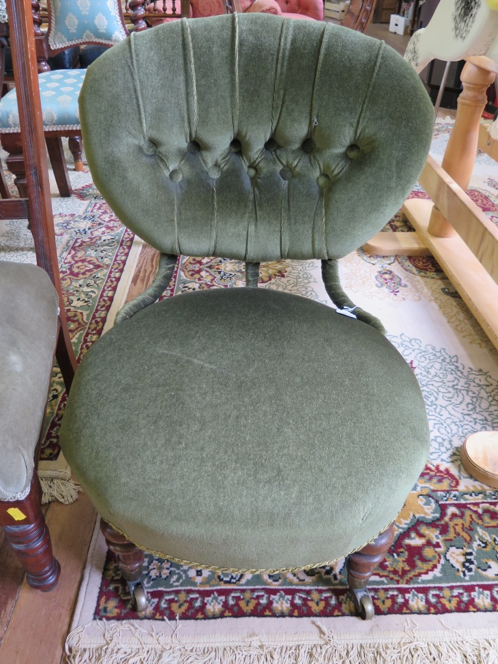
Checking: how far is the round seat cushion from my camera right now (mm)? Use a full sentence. The z-distance from the camera to the round seat cushion is 930 millimeters.
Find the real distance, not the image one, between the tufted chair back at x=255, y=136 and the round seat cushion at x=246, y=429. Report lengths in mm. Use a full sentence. Going straight from the tufted chair back at x=255, y=136 to the round seat cushion at x=246, y=429 covers 478 millimeters.
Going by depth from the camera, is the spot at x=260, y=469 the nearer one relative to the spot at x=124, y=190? Yes
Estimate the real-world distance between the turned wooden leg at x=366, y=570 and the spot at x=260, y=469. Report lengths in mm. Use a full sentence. In the real scene, the turned wooden leg at x=366, y=570 and the spot at x=260, y=469 are separated by 309 millimeters, point to point.
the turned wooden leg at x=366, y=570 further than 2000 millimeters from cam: No
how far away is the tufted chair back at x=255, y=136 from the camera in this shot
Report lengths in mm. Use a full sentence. The depth at the tufted chair back at x=255, y=136 is 1113 millimeters.
